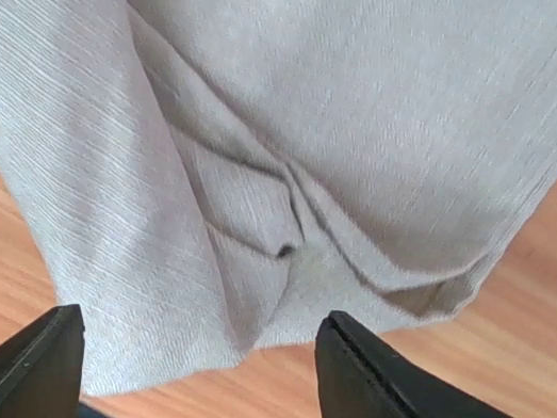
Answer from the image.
1. Is the spot at pixel (550, 133) less than 20 inches out from the lens?
yep
2. Is the spot at pixel (145, 171) less than 5 inches out from the lens?
nope
3. Is the spot at pixel (377, 132) less than 3 inches out from the lens?
nope
4. Is the spot at pixel (406, 262) less than 10 inches out from the lens?
yep
5. Is the spot at pixel (541, 97) less than 20 inches out from the lens?
yep
6. Is the spot at pixel (477, 86) less than 12 inches out from the lens?
yep
7. Estimate the camera's range to the spot at pixel (43, 48). Roughly is fine.
About 6 inches from the camera.
8. Q: distance between the spot at pixel (477, 86) and the spot at pixel (145, 171)? Roughly is fine.
About 4 inches.
